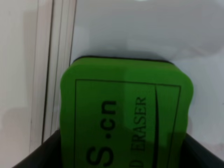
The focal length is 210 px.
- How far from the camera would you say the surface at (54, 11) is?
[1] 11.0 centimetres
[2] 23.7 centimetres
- 1
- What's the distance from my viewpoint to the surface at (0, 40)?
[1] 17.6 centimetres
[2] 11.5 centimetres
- 2
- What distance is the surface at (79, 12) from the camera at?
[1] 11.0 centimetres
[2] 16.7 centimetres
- 1
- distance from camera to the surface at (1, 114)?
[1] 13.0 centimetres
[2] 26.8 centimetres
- 1
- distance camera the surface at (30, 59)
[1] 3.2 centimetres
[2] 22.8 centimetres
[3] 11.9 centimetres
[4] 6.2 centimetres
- 3
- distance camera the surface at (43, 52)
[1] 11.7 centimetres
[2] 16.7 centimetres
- 1
